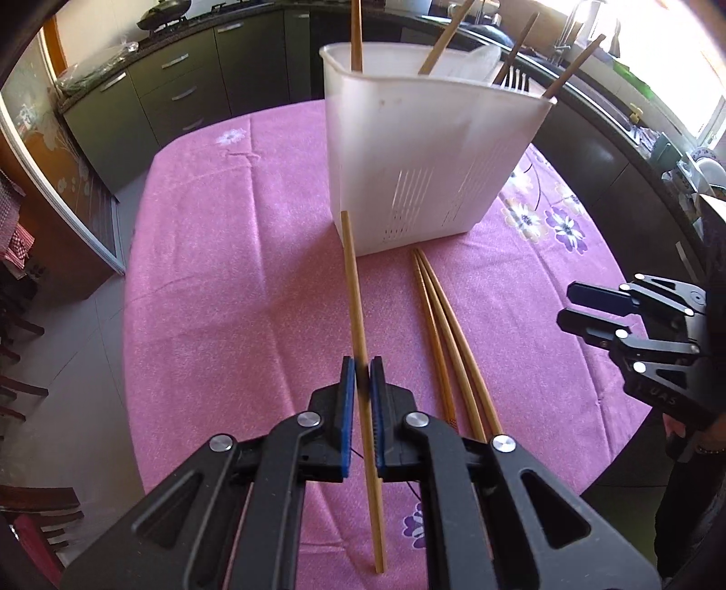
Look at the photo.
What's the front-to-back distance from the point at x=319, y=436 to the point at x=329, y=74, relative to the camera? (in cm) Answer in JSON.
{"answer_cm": 2.7}
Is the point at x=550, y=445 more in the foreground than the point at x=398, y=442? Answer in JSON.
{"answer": false}
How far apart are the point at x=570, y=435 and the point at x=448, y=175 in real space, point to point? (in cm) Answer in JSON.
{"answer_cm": 24.7}
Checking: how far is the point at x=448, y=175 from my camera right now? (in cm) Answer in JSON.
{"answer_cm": 16.5}
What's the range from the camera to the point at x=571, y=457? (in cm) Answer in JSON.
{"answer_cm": 17.0}
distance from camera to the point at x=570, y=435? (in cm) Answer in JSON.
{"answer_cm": 17.9}
